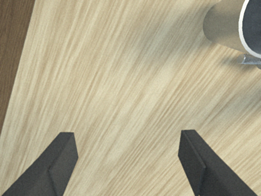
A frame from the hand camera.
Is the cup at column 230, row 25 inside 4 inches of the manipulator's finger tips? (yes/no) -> No.
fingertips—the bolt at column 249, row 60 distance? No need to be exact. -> 24 centimetres in a straight line.
